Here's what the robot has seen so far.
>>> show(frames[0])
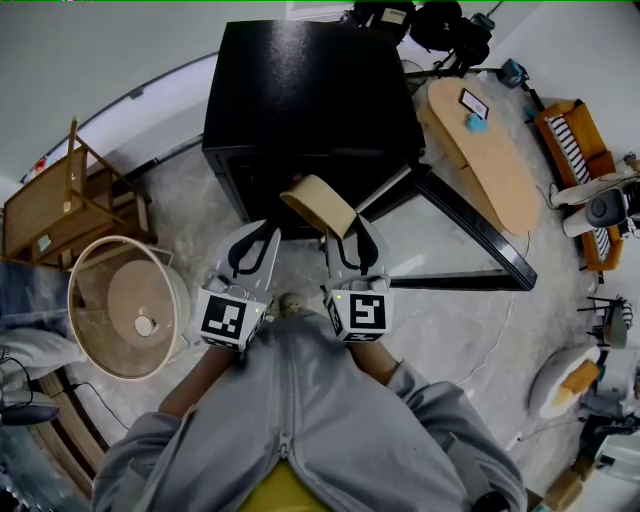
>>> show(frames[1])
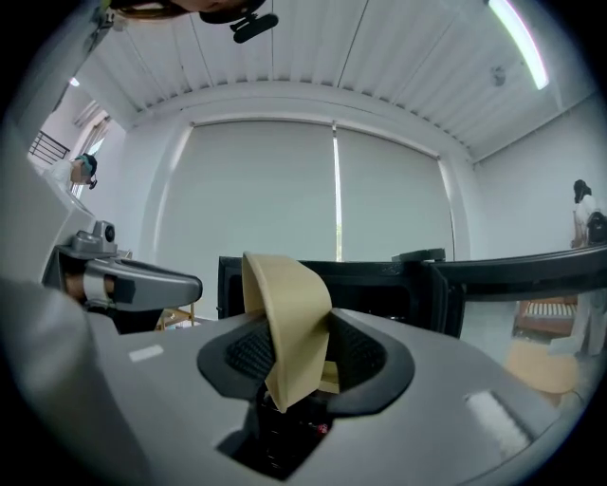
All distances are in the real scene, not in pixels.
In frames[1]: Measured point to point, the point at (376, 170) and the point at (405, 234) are seventy-six centimetres apart.
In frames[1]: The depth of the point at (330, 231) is one hundred twenty-four centimetres.
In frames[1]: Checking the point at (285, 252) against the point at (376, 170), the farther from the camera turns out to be the point at (376, 170).
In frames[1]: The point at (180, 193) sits one hundred twelve centimetres from the camera.
